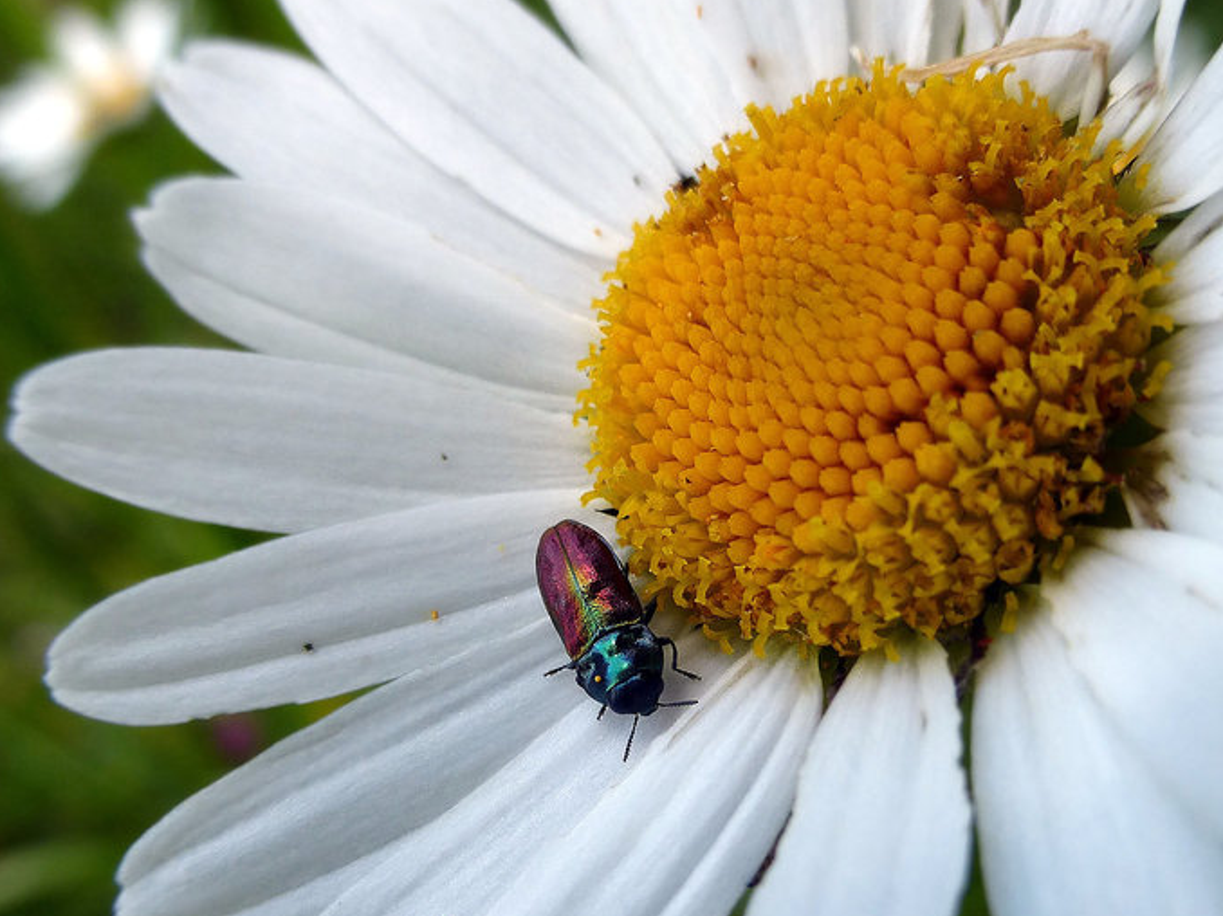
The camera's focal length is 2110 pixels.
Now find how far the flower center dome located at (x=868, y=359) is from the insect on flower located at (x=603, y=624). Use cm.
1.1 centimeters
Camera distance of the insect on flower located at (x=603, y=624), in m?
0.060 meters
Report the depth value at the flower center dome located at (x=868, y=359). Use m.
0.060 meters
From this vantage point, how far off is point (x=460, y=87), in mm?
71 millimeters
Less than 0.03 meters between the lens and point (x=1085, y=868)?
no
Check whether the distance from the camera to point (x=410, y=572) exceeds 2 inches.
yes
